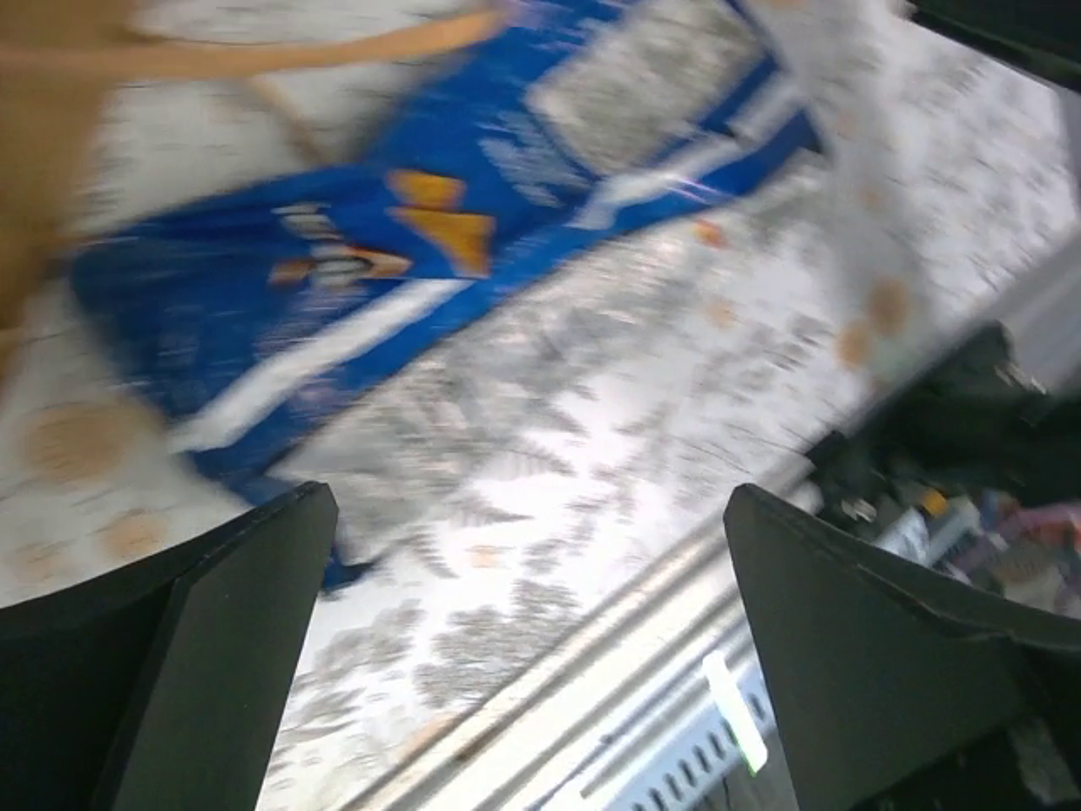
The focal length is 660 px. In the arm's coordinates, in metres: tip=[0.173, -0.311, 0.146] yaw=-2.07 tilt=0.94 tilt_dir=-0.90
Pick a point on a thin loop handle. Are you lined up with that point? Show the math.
Thin loop handle: pixel (171, 59)
Going straight down, the gripper lands at: (377, 448)
Offset right in the image ≈ -0.072 m
Offset up in the image ≈ 0.140 m
Image right, in the arm's axes = (cos(yaw), sin(yaw)) = (cos(-2.07), sin(-2.07)) = (-0.479, -0.878)
Image up, in the arm's axes = (-sin(yaw), cos(yaw)) = (0.878, -0.479)
Move = offset right × image right + offset up × image up = -0.072 × (-0.479, -0.878) + 0.140 × (0.878, -0.479) = (0.157, -0.004) m
Target = tip + move = (0.173, -0.311) + (0.157, -0.004) = (0.330, -0.315) m
Distance to move = √(0.157² + (-0.004)²) = 0.157 m
Lined up (within 0.02 m)? 0.157 ≥ 0.02, so no
